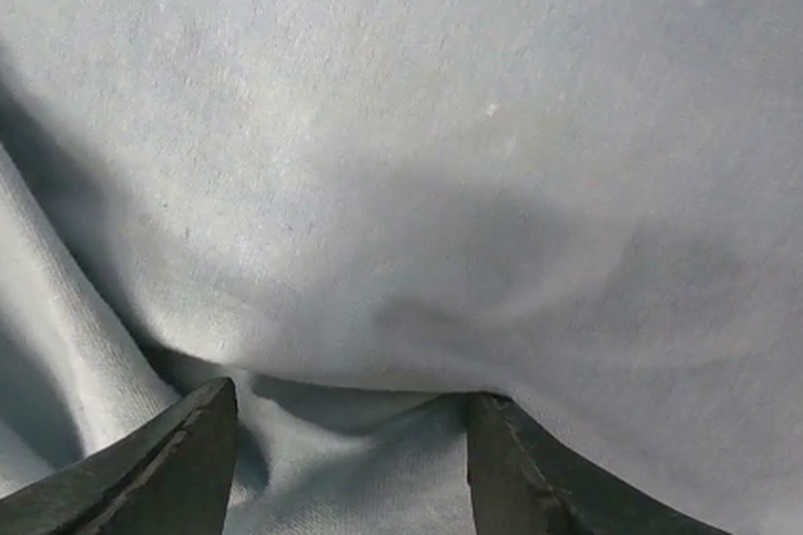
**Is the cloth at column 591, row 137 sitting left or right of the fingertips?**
Pretty sure it's right.

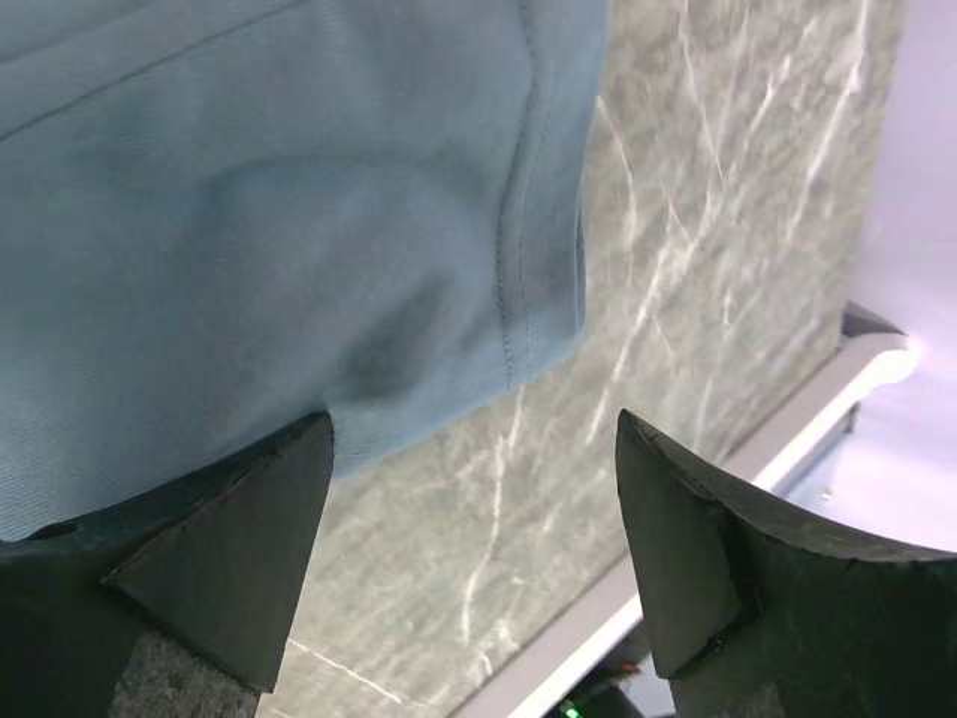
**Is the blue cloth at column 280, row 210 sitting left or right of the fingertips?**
Pretty sure it's left.

